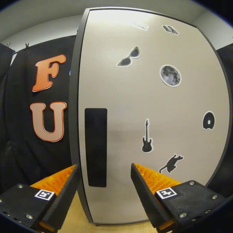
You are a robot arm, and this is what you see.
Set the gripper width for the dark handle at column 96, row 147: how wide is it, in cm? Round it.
Around 4cm across.
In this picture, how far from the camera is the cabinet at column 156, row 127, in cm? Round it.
Roughly 19cm.
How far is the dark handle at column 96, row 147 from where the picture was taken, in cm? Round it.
About 20cm.
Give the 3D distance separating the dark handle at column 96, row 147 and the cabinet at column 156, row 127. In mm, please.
Looks like 115mm.
